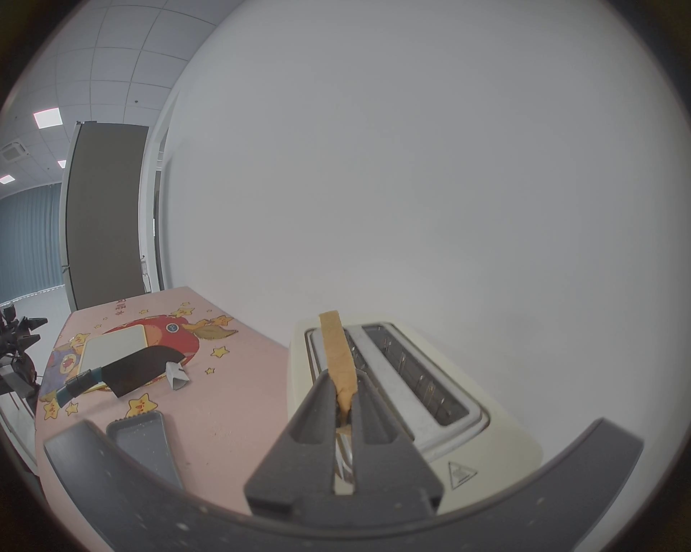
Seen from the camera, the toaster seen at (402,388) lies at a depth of 10.9 centimeters.
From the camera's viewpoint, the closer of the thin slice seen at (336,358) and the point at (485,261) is the thin slice seen at (336,358).
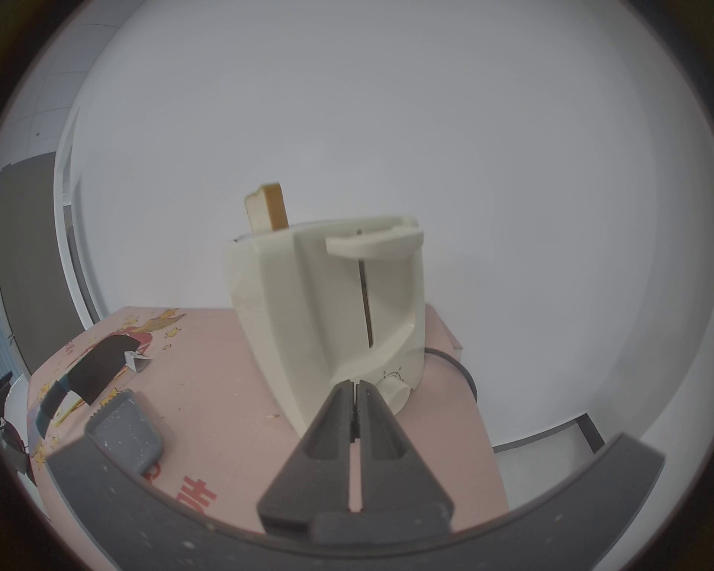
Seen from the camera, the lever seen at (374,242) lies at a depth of 7.5 centimeters.
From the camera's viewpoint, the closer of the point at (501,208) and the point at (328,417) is the point at (328,417).
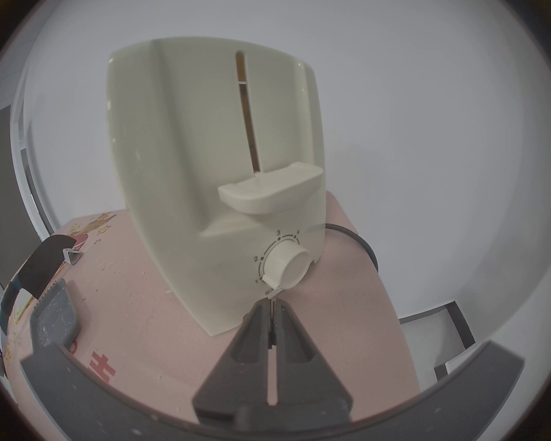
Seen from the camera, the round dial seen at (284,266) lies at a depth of 8.1 centimeters.
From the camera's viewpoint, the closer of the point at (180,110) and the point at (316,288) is the point at (180,110).
